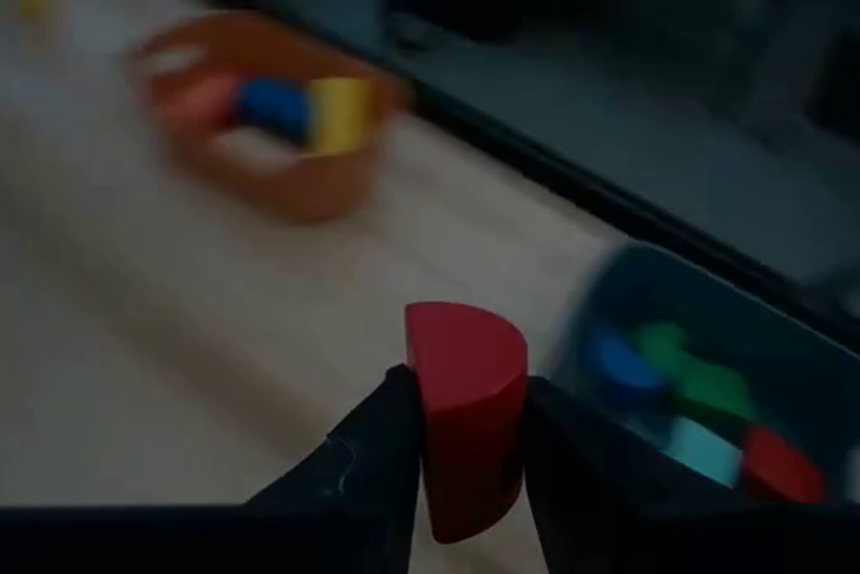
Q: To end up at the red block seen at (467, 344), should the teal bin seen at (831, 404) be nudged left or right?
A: left
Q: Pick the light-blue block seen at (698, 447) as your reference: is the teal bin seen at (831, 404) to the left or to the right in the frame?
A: right
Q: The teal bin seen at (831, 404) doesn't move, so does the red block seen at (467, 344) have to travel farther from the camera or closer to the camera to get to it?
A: farther
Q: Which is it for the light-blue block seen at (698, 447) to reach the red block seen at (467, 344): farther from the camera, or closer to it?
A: closer
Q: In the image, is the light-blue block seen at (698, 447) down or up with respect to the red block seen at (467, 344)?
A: down
